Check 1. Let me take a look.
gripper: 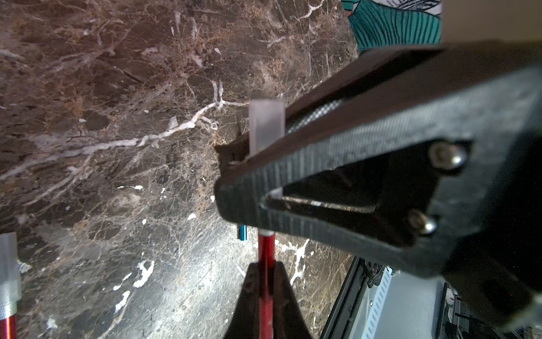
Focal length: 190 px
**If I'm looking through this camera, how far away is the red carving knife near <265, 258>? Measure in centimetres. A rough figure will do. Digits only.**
8

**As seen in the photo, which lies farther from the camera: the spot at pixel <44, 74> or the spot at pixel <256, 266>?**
spot at pixel <44, 74>

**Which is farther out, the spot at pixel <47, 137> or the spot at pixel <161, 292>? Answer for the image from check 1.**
spot at pixel <161, 292>

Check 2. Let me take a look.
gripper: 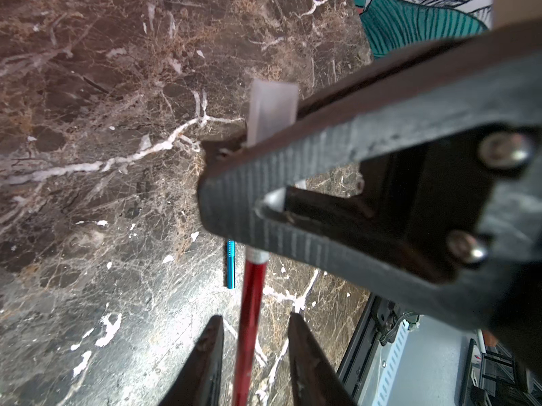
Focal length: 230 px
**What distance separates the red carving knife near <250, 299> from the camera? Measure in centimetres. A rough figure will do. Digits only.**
8

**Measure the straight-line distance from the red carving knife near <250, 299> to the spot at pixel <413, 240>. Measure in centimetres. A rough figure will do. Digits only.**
5

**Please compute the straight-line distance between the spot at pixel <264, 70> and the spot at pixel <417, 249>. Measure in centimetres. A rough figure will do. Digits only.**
26

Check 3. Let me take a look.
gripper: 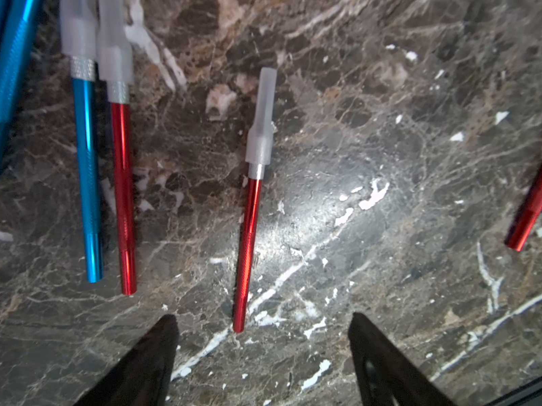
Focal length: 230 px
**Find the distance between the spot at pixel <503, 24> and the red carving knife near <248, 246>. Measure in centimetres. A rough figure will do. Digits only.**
18

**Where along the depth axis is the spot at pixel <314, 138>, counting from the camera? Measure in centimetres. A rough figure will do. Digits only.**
12

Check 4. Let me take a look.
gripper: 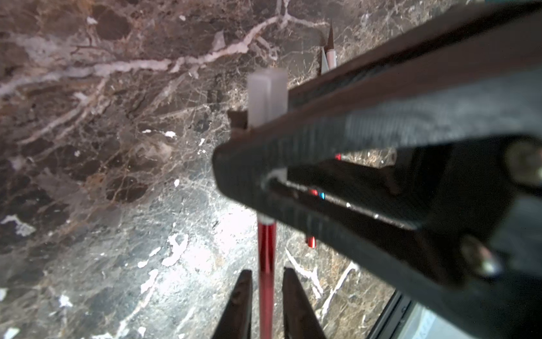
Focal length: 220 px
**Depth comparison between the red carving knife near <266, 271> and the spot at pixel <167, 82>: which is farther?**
spot at pixel <167, 82>

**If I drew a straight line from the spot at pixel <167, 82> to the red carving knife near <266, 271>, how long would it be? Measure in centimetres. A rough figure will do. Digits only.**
11

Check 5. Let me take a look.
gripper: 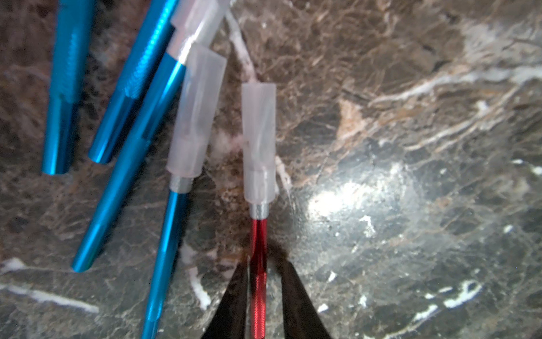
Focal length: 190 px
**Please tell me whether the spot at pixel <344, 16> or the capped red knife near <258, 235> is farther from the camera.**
capped red knife near <258, 235>

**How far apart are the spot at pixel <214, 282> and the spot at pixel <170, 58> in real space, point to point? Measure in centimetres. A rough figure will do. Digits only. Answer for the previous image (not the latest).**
15

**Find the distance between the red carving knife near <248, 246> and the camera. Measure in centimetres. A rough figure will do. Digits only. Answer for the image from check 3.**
13

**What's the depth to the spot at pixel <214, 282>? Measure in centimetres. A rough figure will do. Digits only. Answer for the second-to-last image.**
16

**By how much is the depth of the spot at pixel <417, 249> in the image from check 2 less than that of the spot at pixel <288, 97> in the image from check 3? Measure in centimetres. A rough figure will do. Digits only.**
5

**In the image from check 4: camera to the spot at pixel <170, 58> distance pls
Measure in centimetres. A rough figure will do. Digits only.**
13

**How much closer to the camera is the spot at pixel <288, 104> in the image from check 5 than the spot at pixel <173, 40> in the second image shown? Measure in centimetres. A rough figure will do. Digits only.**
12

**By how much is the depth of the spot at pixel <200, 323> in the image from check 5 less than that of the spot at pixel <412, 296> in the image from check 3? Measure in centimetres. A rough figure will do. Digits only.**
7

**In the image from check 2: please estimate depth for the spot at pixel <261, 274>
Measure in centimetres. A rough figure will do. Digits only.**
7

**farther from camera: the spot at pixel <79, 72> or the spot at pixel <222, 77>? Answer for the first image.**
spot at pixel <222, 77>

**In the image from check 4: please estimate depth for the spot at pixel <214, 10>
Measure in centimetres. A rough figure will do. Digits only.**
14

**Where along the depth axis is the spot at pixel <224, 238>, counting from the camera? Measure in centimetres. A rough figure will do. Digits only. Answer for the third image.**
13

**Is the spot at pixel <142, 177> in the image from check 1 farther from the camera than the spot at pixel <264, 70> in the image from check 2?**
no

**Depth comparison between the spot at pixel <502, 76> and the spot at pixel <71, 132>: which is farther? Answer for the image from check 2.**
spot at pixel <71, 132>

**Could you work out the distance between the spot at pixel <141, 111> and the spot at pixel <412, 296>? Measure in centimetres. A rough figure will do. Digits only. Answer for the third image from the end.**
21

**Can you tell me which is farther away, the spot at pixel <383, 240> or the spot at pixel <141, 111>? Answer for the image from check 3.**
spot at pixel <383, 240>

